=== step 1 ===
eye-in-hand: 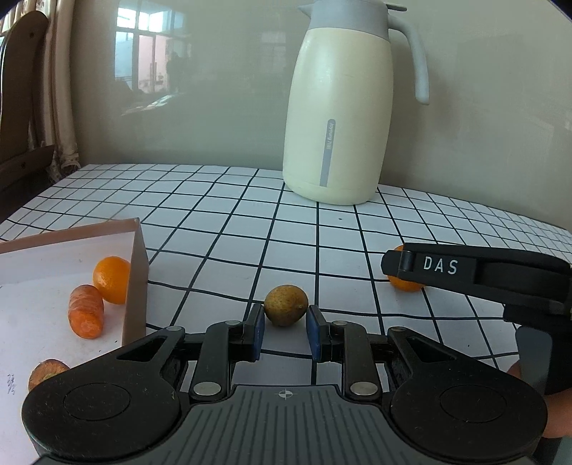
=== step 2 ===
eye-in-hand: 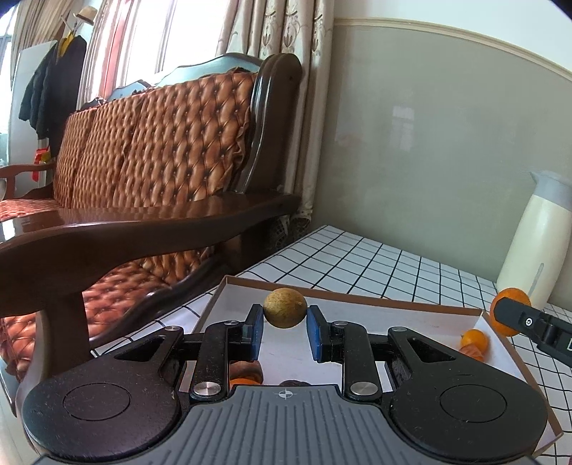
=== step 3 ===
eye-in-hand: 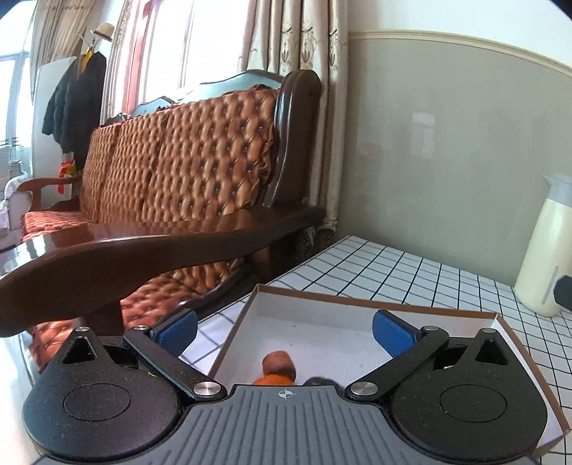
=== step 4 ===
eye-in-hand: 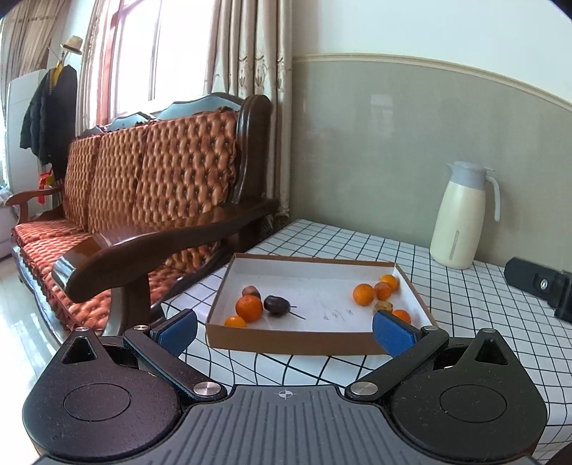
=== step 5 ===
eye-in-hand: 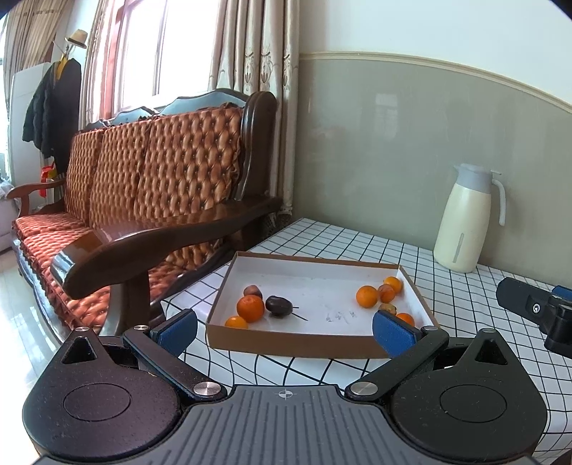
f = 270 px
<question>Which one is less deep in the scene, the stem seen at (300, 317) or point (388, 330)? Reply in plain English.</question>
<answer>Comparing how far the stem seen at (300, 317) and point (388, 330) are from the camera, the nearer is point (388, 330).</answer>
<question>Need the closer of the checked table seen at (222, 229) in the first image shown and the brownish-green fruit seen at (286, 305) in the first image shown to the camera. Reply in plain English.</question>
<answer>Of the checked table seen at (222, 229) in the first image shown and the brownish-green fruit seen at (286, 305) in the first image shown, the lower depth value goes to the brownish-green fruit.</answer>
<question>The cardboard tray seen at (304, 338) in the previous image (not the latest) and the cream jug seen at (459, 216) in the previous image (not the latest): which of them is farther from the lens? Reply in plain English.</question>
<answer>Ranking the cardboard tray seen at (304, 338) in the previous image (not the latest) and the cream jug seen at (459, 216) in the previous image (not the latest) by depth, the farther comes out as the cream jug.</answer>
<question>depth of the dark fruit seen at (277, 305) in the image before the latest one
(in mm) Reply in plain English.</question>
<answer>The distance from the camera to the dark fruit seen at (277, 305) in the image before the latest one comes out to 409 mm.</answer>
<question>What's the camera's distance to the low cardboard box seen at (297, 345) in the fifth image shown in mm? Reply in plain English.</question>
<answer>The depth at the low cardboard box seen at (297, 345) in the fifth image shown is 327 mm.</answer>
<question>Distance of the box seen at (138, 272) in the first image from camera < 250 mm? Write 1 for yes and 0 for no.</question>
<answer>1</answer>
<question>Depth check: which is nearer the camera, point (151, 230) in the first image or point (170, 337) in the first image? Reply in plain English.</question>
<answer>For point (151, 230) in the first image versus point (170, 337) in the first image, closer to the camera is point (170, 337) in the first image.</answer>
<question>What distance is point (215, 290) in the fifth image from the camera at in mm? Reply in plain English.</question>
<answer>In camera coordinates, point (215, 290) in the fifth image has a depth of 464 mm.</answer>
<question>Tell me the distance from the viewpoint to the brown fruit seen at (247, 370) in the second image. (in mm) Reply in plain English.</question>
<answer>The brown fruit seen at (247, 370) in the second image lies at roughly 184 mm from the camera.</answer>
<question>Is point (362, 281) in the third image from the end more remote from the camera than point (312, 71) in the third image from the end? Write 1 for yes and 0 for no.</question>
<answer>0</answer>
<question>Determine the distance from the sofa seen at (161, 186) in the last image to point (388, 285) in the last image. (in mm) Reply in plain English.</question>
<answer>The distance of the sofa seen at (161, 186) in the last image from point (388, 285) in the last image is about 798 mm.</answer>
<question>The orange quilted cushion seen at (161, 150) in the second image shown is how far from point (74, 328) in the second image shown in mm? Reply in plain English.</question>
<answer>The segment joining point (74, 328) in the second image shown and the orange quilted cushion seen at (161, 150) in the second image shown has a length of 520 mm.</answer>
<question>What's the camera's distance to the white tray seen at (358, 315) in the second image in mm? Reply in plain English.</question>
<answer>The distance from the camera to the white tray seen at (358, 315) in the second image is 280 mm.</answer>
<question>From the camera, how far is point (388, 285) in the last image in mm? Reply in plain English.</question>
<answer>Looking through the camera, point (388, 285) in the last image is about 461 mm away.</answer>
